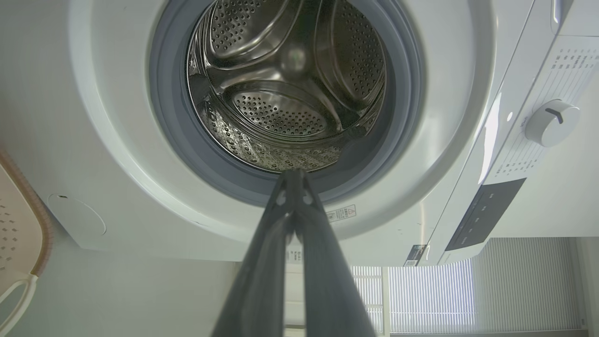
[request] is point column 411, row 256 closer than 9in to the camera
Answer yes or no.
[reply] No
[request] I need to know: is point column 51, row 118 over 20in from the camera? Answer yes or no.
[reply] No
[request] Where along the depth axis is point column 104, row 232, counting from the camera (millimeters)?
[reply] 434mm
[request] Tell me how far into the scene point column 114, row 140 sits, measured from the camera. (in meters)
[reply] 0.326m
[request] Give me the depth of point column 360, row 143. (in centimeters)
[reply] 37.7cm
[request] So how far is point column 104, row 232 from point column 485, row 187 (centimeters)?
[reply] 66.8cm
